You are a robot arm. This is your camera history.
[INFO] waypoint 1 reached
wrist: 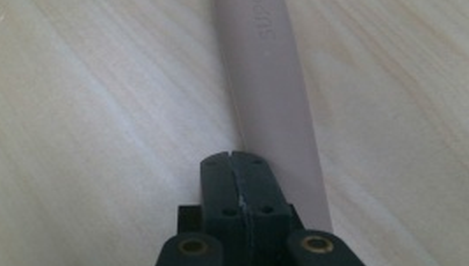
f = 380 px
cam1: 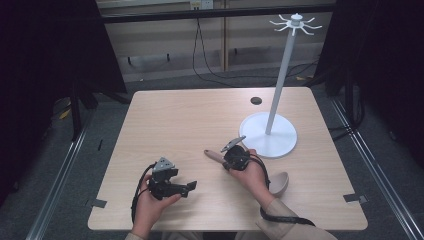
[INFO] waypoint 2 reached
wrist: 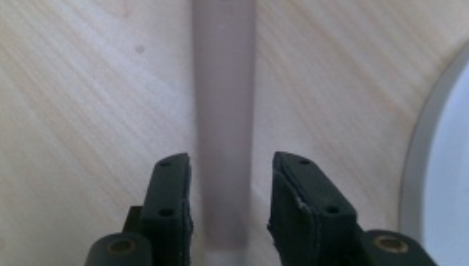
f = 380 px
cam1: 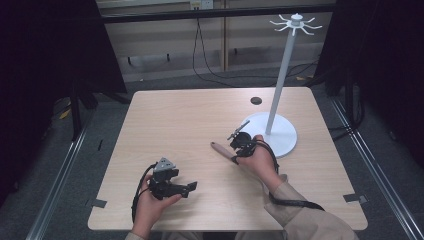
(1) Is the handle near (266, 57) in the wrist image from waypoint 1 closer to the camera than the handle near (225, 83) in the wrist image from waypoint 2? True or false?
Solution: true
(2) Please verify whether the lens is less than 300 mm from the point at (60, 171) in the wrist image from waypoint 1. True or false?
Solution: true
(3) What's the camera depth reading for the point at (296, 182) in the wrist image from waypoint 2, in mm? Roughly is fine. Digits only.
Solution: 87
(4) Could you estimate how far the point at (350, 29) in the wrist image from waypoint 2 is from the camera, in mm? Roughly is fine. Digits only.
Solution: 156
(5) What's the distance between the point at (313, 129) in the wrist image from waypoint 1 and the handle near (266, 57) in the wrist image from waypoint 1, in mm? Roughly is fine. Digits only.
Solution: 31
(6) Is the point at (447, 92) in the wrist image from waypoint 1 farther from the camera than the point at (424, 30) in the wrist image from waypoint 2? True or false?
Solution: false
